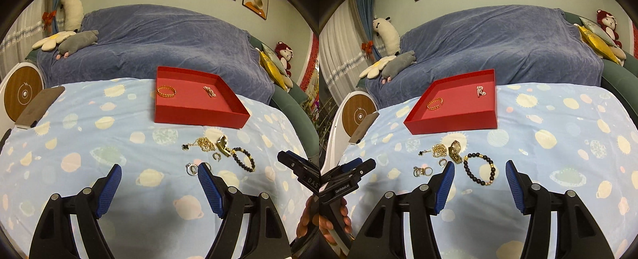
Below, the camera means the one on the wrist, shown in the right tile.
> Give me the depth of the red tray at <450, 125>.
It's 0.281 m away.
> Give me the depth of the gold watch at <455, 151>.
It's 0.247 m away.
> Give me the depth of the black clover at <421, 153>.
It's 0.268 m away.
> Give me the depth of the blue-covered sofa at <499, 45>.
It's 0.850 m away.
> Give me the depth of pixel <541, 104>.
It's 0.302 m away.
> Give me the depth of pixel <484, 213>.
It's 0.160 m away.
